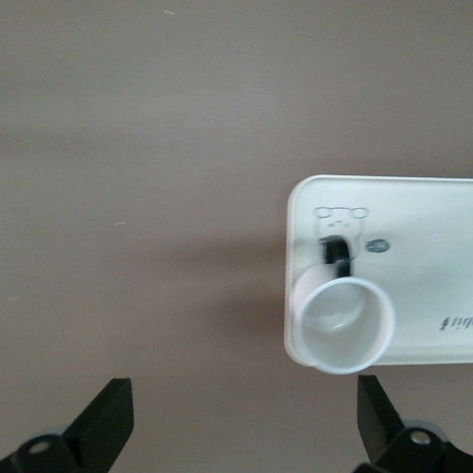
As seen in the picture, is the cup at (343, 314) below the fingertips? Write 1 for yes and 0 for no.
0

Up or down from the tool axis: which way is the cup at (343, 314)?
down

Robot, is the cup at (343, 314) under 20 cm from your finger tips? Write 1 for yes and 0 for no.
0

